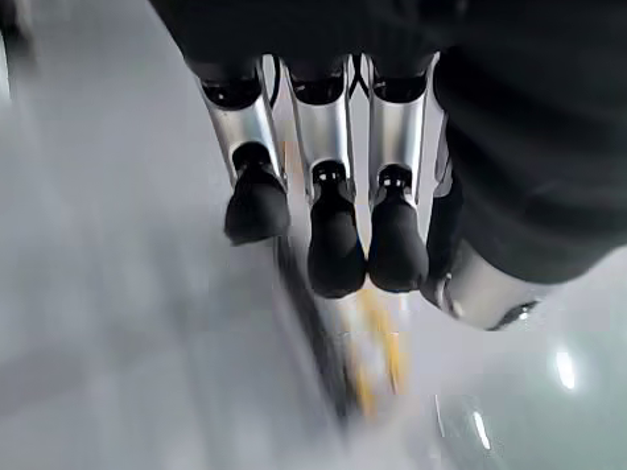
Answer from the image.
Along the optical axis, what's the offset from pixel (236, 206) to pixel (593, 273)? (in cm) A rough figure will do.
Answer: 52
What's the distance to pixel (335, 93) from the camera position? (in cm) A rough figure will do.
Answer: 14
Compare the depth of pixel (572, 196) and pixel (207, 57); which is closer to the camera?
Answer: pixel (572, 196)
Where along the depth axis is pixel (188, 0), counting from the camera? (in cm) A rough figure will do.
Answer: 7
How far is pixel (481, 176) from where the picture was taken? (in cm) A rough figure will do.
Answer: 7
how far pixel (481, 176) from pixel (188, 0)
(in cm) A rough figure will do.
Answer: 6
